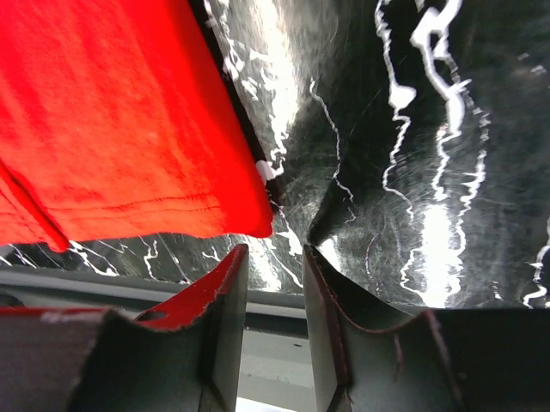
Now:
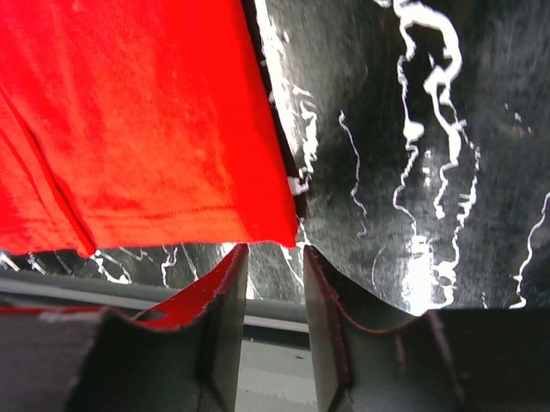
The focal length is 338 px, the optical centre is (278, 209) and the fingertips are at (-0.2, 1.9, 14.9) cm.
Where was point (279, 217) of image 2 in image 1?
[251, 206]
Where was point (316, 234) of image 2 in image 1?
[299, 223]
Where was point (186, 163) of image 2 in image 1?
[140, 148]
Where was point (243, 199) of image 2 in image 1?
[207, 188]
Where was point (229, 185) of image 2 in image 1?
[189, 172]
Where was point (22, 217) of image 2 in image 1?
out of view
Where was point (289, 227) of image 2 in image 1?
[263, 216]
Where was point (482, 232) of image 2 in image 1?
[493, 215]
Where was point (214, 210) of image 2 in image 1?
[177, 200]
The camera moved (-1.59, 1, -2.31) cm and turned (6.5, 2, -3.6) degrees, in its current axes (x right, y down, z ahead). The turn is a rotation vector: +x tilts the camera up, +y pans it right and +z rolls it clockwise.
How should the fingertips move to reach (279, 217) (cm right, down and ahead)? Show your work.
In image 1: (251, 206)
Lens distortion: small
With the camera's turn undone = (251, 206) rotated by (-6.5, -2, 3.6) degrees = (238, 242)
Shift in x = 238 − 279 = -41 px
Pixels from centre = 238 − 278 = -40 px
Depth = (focal length × move right − pixels from centre × move ahead) / shift = (338 × (-1.59) − (-40) × (-2.31)) / (-41) = (-537.42 − 92.4) / (-41) = -629.82 / (-41) = 15.4 cm
Right of the camera = (x − centre x) × depth / focal length = (279 − 278) × 15.4 / 338 = 0.0 cm
Down from the camera = (y − centre y) × depth / focal length = (217 − 209) × 15.4 / 338 = 0.4 cm
Offset = (right, down, depth) − fingertips = (0.0, 0.4, 15.4) − (-0.2, 1.9, 14.9) = (0.2, -1.5, 0.5) cm
Would closing now pinch that exact spot? maybe
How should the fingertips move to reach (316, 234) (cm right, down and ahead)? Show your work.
In image 1: (299, 223)
Lens distortion: small
With the camera's turn undone = (299, 223) rotated by (-6.5, -2, 3.6) degrees = (285, 263)
Shift in x = 285 − 316 = -31 px
Pixels from centre = 285 − 278 = 7 px
Depth = (focal length × move right − pixels from centre × move ahead) / shift = (338 × (-1.59) − 7 × (-2.31)) / (-31) = (-537.42 − (-16.17)) / (-31) = -521.25 / (-31) = 16.8 cm
Right of the camera = (x − centre x) × depth / focal length = (316 − 278) × 16.8 / 338 = 1.9 cm
Down from the camera = (y − centre y) × depth / focal length = (234 − 209) × 16.8 / 338 = 1.2 cm
Offset = (right, down, depth) − fingertips = (1.9, 1.2, 16.8) − (-0.2, 1.9, 14.9) = (2.1, -0.7, 1.9) cm
Would closing now pinch that exact spot? no
